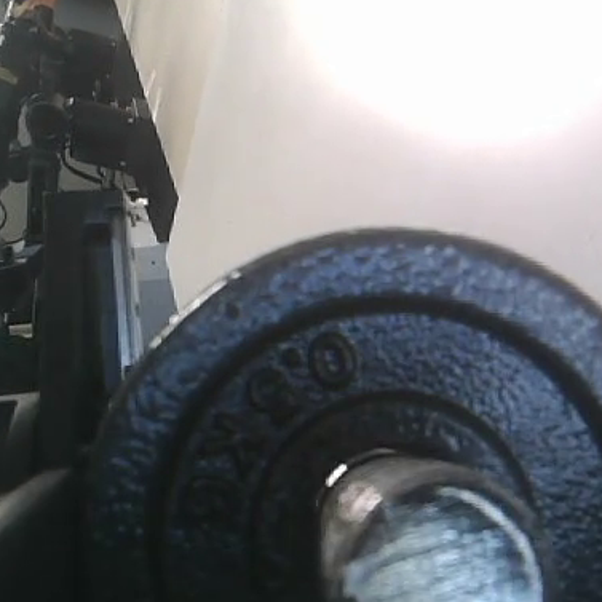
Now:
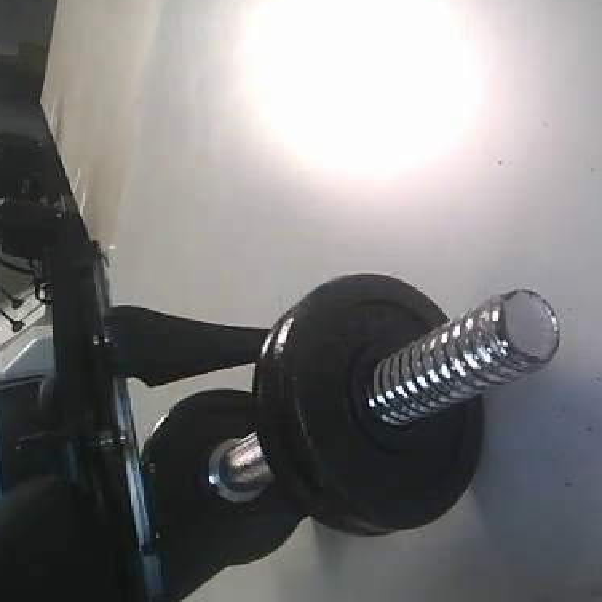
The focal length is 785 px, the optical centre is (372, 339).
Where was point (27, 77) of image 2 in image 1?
out of view
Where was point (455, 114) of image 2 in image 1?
out of view
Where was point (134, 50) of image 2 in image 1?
out of view
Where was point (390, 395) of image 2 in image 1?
moved
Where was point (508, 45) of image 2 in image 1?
out of view
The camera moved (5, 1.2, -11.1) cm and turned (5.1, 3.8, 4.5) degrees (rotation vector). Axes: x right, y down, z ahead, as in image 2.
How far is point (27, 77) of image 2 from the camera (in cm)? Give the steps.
Match in image 1: out of view, so can't triangulate
Depth ≈ 278.4 cm
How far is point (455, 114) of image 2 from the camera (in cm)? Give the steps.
Match in image 1: out of view, so can't triangulate
Depth ≈ 34.0 cm
